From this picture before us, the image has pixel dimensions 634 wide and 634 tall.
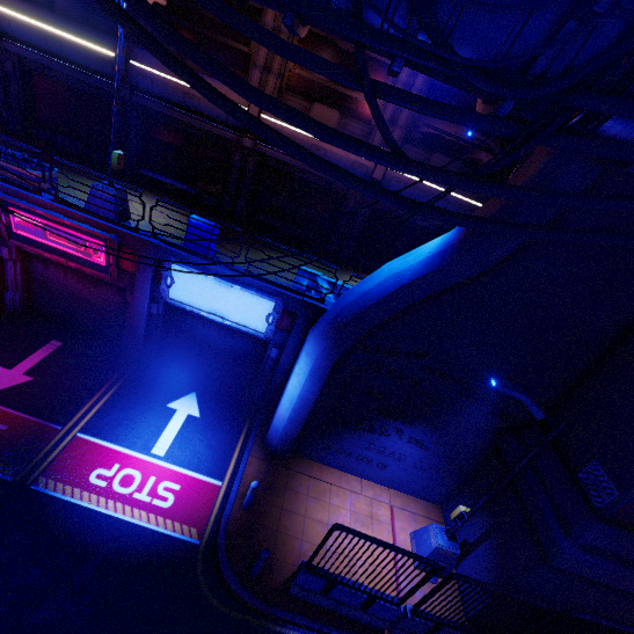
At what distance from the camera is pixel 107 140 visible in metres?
16.0

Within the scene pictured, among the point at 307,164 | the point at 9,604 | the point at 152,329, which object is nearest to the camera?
the point at 307,164

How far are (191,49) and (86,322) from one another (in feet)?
39.6

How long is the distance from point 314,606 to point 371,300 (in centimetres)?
744

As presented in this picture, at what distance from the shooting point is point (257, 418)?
1284cm

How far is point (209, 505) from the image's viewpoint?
975 cm

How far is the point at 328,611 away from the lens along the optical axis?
8.48m

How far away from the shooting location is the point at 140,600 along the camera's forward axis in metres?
7.45

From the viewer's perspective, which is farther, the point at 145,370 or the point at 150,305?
the point at 145,370

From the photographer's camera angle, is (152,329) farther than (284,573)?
Yes

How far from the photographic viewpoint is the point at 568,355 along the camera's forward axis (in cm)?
957

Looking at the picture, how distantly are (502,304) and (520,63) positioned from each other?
552cm

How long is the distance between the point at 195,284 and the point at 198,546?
281 inches

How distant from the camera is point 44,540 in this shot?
769cm

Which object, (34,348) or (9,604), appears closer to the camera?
(9,604)

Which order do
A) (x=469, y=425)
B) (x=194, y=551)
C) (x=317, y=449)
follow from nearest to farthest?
(x=194, y=551)
(x=469, y=425)
(x=317, y=449)

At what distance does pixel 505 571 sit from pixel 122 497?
9.78 meters

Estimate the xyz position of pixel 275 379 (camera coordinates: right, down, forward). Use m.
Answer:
(-1.48, 2.21, 12.78)

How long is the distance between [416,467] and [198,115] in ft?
49.2

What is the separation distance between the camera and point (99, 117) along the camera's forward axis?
15605 millimetres

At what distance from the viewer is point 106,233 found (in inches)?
419

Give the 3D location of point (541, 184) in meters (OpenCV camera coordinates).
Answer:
(4.44, -2.60, 7.76)

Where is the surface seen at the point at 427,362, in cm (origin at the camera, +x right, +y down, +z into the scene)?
(293, 124, 1004)
